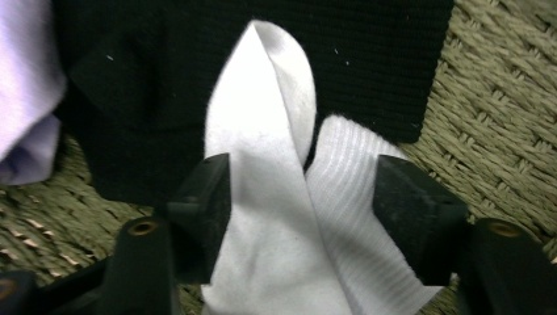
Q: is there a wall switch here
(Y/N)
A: N
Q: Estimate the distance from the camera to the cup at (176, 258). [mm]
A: Cup not visible
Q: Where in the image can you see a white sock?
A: (276, 217)
